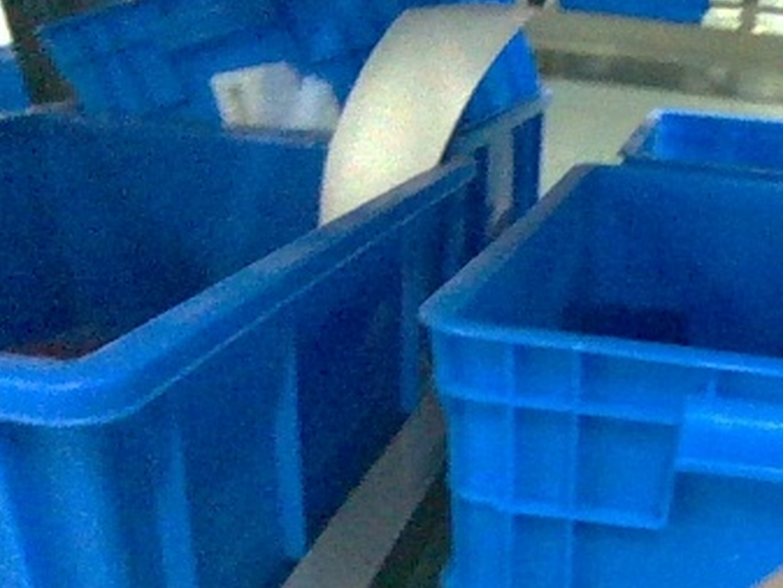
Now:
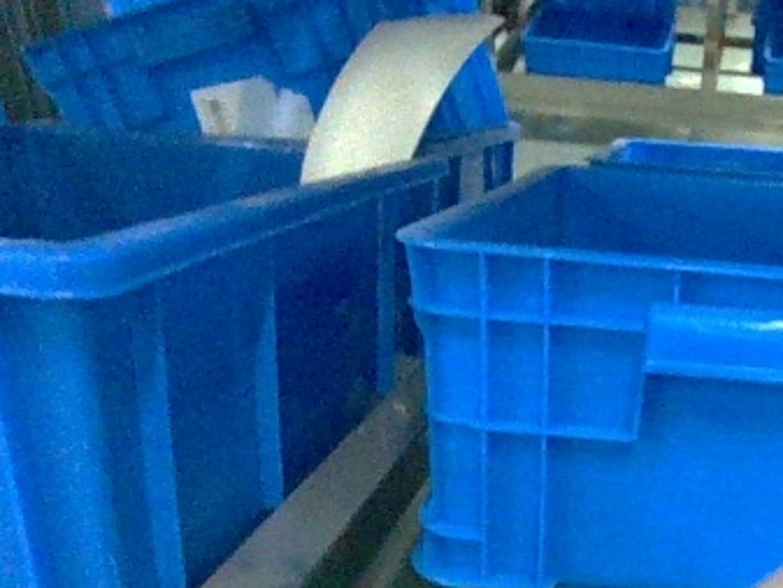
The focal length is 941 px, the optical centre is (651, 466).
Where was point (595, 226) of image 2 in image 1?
[627, 227]
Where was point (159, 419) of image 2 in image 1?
[177, 511]
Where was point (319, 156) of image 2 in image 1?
[342, 158]
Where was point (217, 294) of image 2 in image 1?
[235, 368]
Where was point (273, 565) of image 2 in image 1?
out of view
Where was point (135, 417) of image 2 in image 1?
[153, 511]
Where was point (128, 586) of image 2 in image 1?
out of view
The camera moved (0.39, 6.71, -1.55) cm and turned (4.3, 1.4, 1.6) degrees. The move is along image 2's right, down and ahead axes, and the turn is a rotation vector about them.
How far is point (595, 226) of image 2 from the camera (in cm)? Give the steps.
Same point in image 1: (627, 227)
Lens distortion: small
Corrected for the turn = (627, 227) rotated by (-4.3, -1.4, -1.6) degrees = (599, 302)
Shift in y = 302 − 226 = 76 px
Pixels from centre = 302 − 466 = -164 px
Depth = (focal length × move down − pixels from centre × move ahead) / shift = (941 × 6.71 − (-164) × (-1.55)) / 76 = (6314.11 − 254.2) / 76 = 6059.91 / 76 = 79.7 cm
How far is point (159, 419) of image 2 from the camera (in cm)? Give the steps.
Same point in image 1: (177, 511)
Lens distortion: small
Corrected for the turn = (177, 511) rotated by (-4.3, -1.4, -1.6) degrees = (147, 597)
Shift in y = 597 − 419 = 178 px
Pixels from centre = 597 − 466 = 131 px
Depth = (focal length × move down − pixels from centre × move ahead) / shift = (941 × 6.71 − 131 × (-1.55)) / 178 = (6314.11 − (-203.05)) / 178 = 6517.16 / 178 = 36.6 cm
